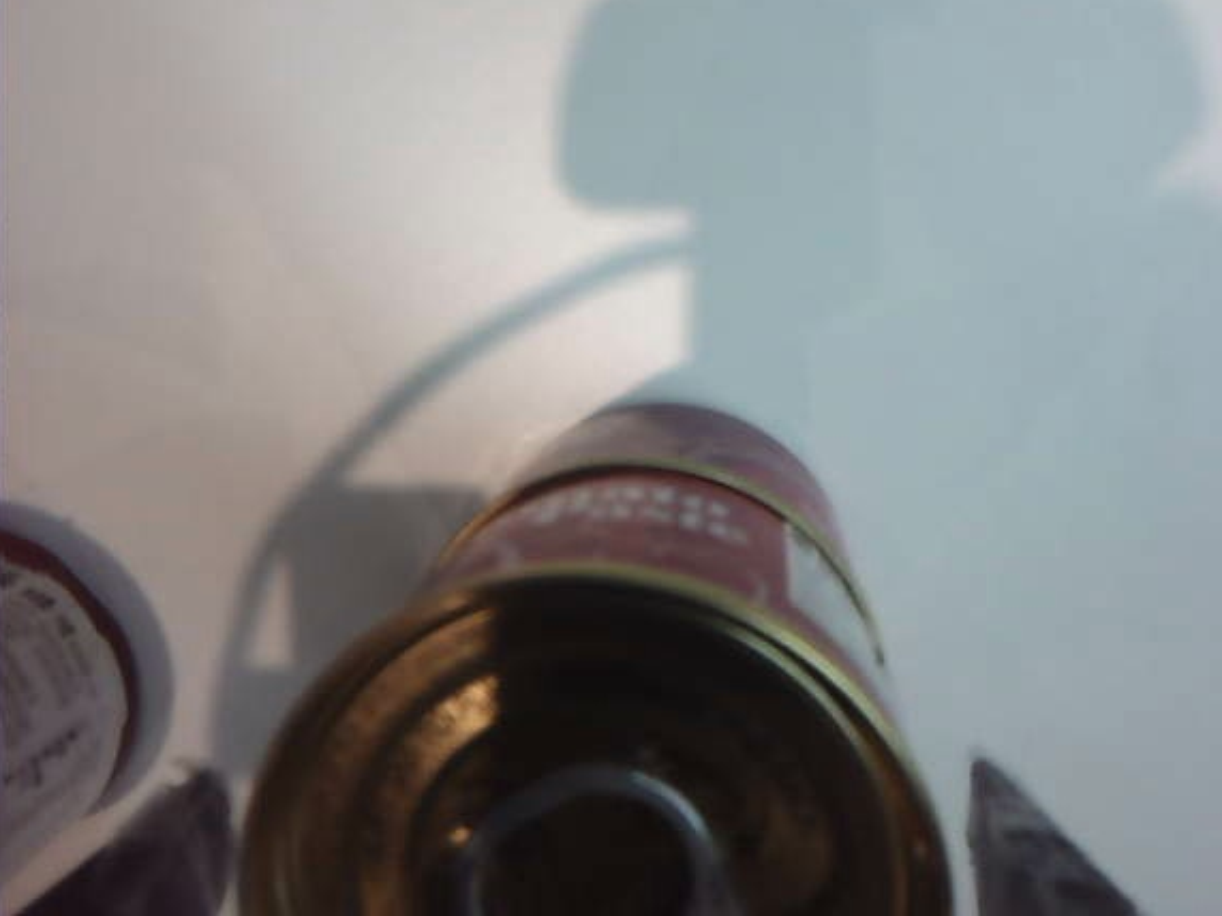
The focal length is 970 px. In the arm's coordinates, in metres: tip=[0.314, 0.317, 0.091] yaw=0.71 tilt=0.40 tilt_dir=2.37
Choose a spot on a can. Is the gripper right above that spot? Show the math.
Can: at (623, 713)
Going straight down, the gripper lands at: (599, 778)
Gap right in the image ~ 0.004 m
Gap up in the image ~ 0.016 m
Image right, in the arm's axes = (cos(yaw), sin(yaw)) = (cos(0.71), sin(0.71)) = (0.758, 0.652)
Image up, in the arm's axes = (-sin(yaw), cos(yaw)) = (-0.652, 0.758)
Move = gap right * image right + gap up * image up = 0.004 * (0.758, 0.652) + 0.016 * (-0.652, 0.758) = (-0.007, 0.015) m
Target = tip + move = (0.314, 0.317) + (-0.007, 0.015) = (0.307, 0.332) m
Distance to move = sqrt((-0.007)**2 + 0.015**2) = 0.017 m
Lined up (within 0.02 m)? 0.017 < 0.02, so yes
